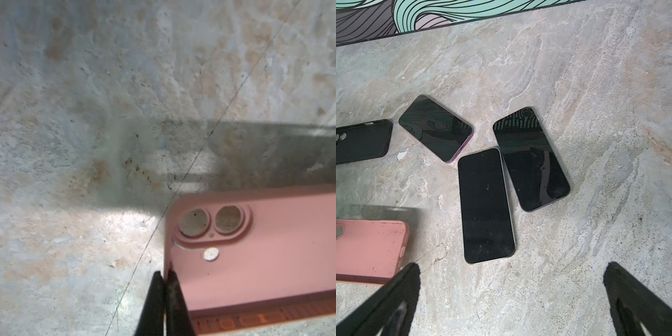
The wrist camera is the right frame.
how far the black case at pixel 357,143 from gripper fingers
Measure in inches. 16.5 inches
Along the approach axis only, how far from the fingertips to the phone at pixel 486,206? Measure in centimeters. 15.3 centimeters
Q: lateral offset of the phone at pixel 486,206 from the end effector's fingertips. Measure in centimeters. left: 3.1 centimeters
